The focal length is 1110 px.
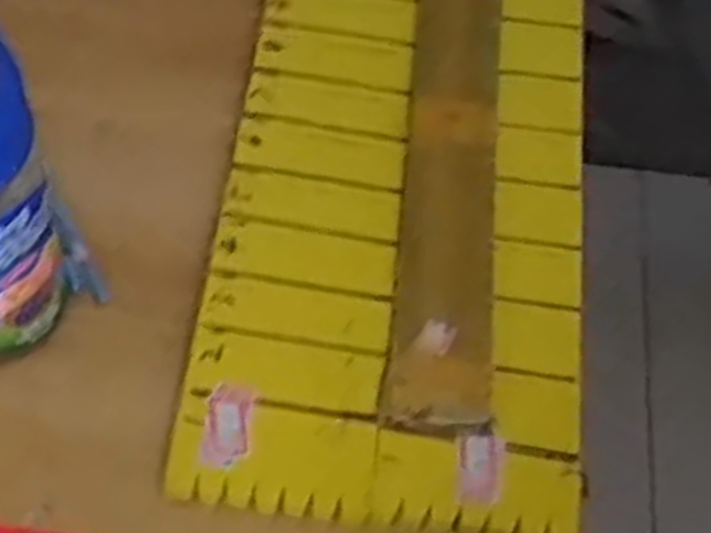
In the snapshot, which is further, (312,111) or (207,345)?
(312,111)

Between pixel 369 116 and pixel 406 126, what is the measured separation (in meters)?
0.019

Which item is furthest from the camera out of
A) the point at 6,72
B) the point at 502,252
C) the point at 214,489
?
the point at 502,252

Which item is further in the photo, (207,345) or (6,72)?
(207,345)

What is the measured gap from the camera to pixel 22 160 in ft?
1.248

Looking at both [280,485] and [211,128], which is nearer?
[280,485]

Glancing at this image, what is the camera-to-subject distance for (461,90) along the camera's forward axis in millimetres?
544

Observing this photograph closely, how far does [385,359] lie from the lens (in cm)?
47.1

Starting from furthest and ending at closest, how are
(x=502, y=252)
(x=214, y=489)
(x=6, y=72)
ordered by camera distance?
(x=502, y=252) > (x=214, y=489) > (x=6, y=72)

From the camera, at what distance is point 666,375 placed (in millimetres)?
1425

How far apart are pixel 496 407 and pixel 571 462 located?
3.7 centimetres

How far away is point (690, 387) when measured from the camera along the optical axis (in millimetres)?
1426

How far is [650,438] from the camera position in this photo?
56.01 inches

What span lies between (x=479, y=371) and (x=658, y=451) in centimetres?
107.3

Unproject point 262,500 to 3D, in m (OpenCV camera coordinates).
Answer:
(-0.037, 0.093, 0.437)

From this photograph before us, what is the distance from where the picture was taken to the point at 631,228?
56.59 inches

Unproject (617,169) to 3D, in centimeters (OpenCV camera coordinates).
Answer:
(32.9, -12.2, 144.0)

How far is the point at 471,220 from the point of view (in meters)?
0.522

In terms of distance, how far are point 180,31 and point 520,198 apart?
7.88 inches

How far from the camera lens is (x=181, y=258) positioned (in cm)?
49.5

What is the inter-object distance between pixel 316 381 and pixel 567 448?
0.106m

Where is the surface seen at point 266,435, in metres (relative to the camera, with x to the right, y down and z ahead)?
(-0.036, 0.068, 0.446)

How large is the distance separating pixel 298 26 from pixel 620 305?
926 millimetres
